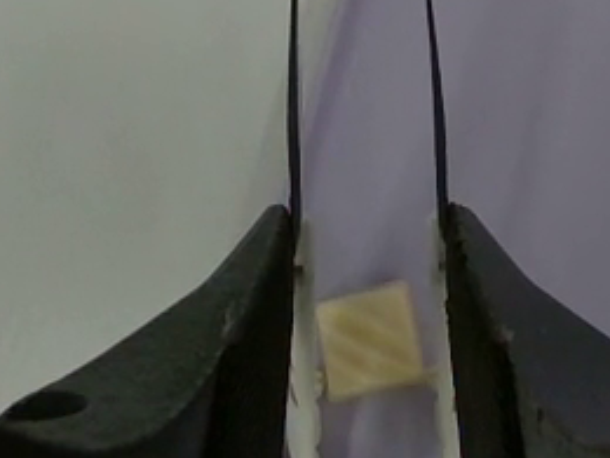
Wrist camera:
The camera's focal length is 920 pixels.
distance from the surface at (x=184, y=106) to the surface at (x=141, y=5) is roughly 3.4 centimetres
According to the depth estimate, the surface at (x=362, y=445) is 24.3 centimetres from the camera.
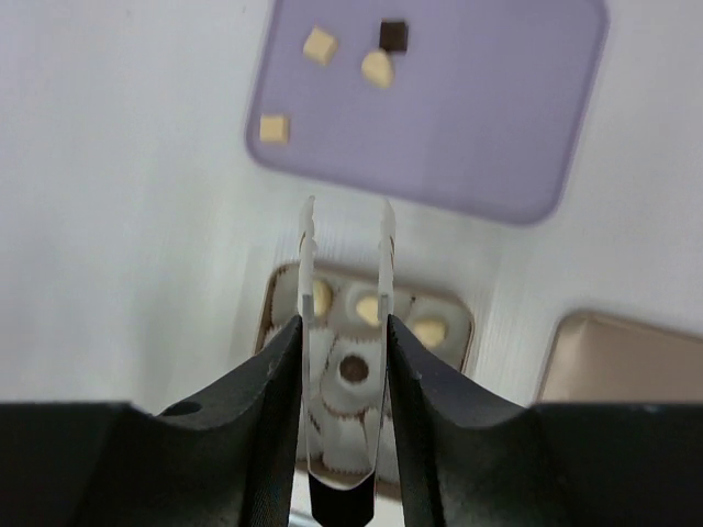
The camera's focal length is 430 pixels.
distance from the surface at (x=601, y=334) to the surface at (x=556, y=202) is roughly 12.8 centimetres
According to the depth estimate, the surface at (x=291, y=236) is 43.5 centimetres from the camera.
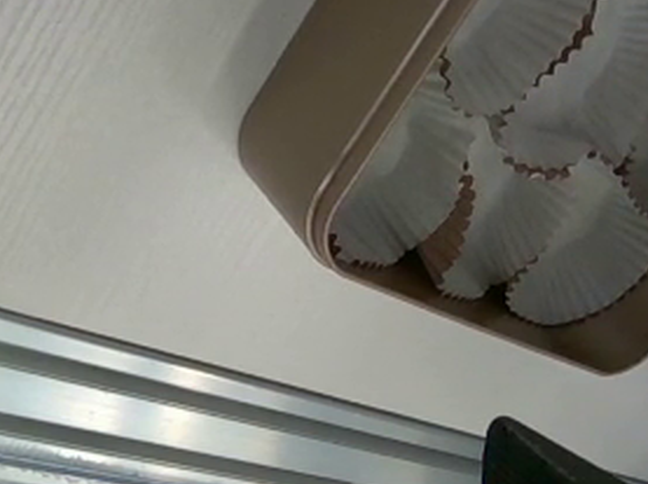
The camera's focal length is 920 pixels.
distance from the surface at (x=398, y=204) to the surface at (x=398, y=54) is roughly 8.4 centimetres
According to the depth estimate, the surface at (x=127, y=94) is 27.9 centimetres from the camera.
